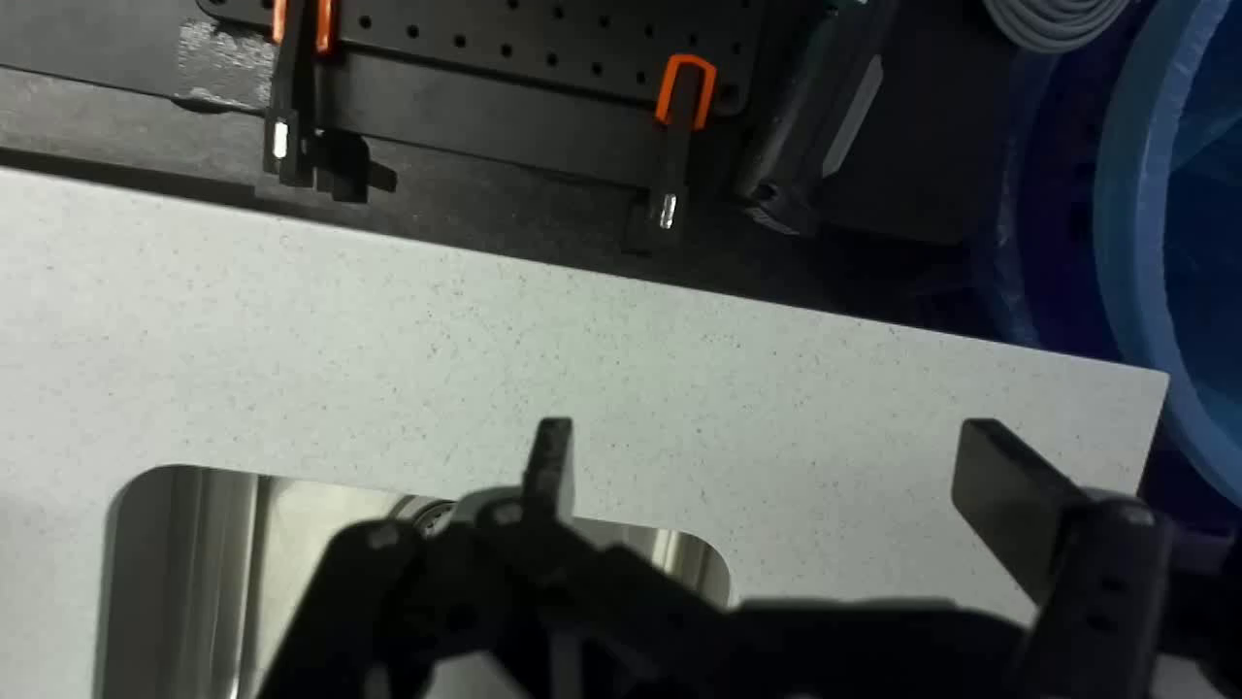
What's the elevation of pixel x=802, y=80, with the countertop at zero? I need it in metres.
0.023 metres.

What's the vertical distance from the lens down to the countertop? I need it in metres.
0.423 metres.

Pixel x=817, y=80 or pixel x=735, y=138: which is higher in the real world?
Pixel x=817, y=80.

